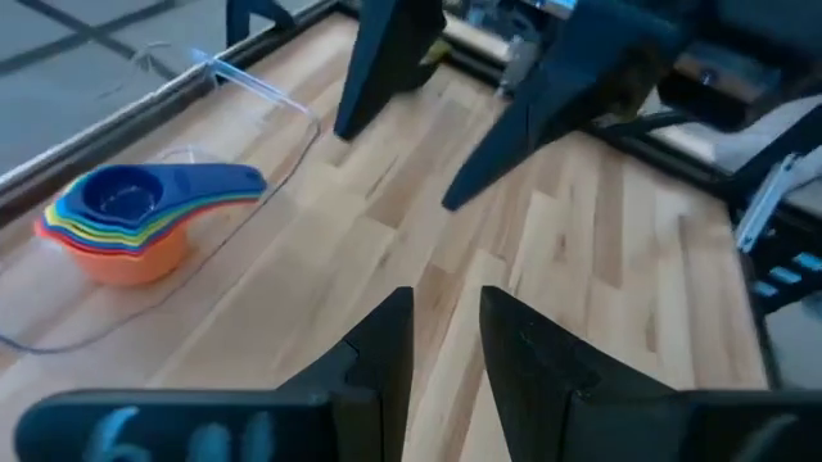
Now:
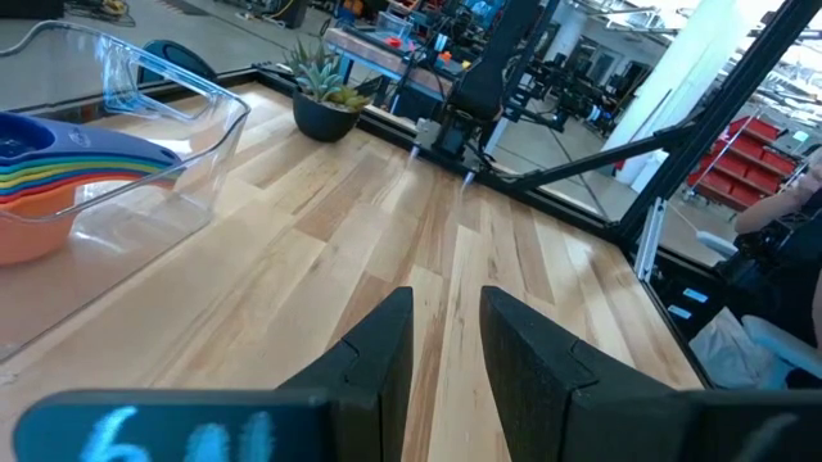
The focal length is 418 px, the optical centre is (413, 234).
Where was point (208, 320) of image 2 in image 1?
[294, 323]
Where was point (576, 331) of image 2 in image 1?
[636, 323]
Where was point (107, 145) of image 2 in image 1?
[205, 186]
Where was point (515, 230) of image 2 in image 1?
[599, 192]
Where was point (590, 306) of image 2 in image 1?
[662, 284]
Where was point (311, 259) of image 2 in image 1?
[381, 252]
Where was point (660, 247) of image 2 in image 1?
[782, 206]
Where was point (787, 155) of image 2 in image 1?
out of view
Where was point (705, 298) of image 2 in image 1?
[819, 266]
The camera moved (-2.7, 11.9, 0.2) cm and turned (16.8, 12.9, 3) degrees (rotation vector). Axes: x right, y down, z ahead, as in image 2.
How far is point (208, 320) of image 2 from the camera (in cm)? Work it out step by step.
Same point in image 1: (294, 323)
Lens distortion: small
With the camera's turn undone = (294, 323) rotated by (-16.8, -12.9, -3) degrees = (169, 493)
Parallax in y = 493 − 320 = 173 px
Pixels from centre = 493 − 234 = 259 px
Depth = (focal length × move down − pixels from centre × move ahead) / parallax = (418 × 11.9 − 259 × 0.2) / 173 = (4974.2 − 51.8) / 173 = 4922.4 / 173 = 28.5 cm
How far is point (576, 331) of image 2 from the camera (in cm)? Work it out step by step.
Same point in image 1: (636, 323)
Lens distortion: small
With the camera's turn undone = (636, 323) rotated by (-16.8, -12.9, -3) degrees = (550, 438)
Parallax in y = 438 − 331 = 107 px
Pixels from centre = 438 − 234 = 204 px
Depth = (focal length × move down − pixels from centre × move ahead) / parallax = (418 × 11.9 − 204 × 0.2) / 107 = (4974.2 − 40.8) / 107 = 4933.4 / 107 = 46.1 cm
